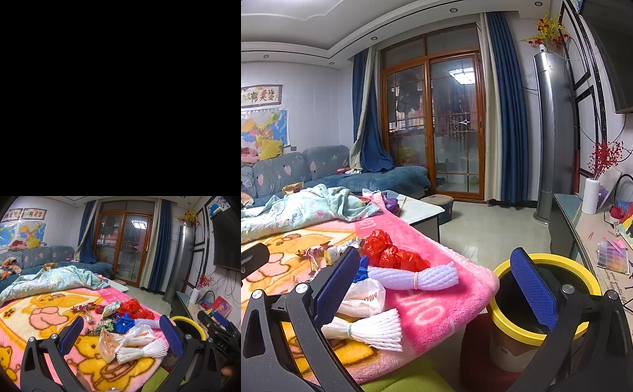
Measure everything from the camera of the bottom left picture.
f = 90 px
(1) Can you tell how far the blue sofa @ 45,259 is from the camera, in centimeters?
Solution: about 176.7 centimeters
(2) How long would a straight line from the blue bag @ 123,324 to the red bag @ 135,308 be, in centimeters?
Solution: about 7.8 centimeters
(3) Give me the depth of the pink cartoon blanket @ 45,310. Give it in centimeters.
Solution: about 28.9 centimeters
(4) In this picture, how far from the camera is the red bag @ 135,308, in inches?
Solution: about 13.3 inches
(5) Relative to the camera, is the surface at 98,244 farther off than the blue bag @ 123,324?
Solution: yes
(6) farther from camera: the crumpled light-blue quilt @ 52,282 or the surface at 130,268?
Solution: the surface at 130,268
